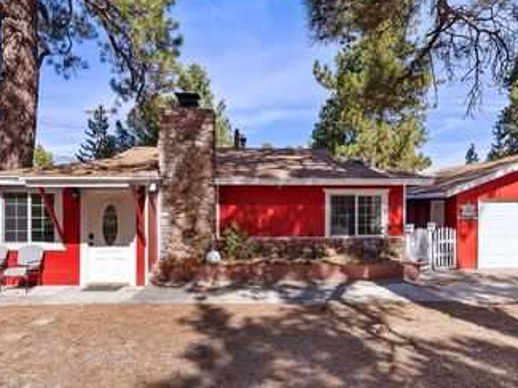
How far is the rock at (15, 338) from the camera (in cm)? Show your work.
Endpoints: (4, 337), (26, 335)
True span ≈ 30.6 cm
Span in the image = √((26 - 4)² + (337 - 335)²) = 22 px
Focal length ≈ 370 px
Distance from the camera = focal length · true span / span in the image = 370 · 30.6 / 22 = 514.6 cm
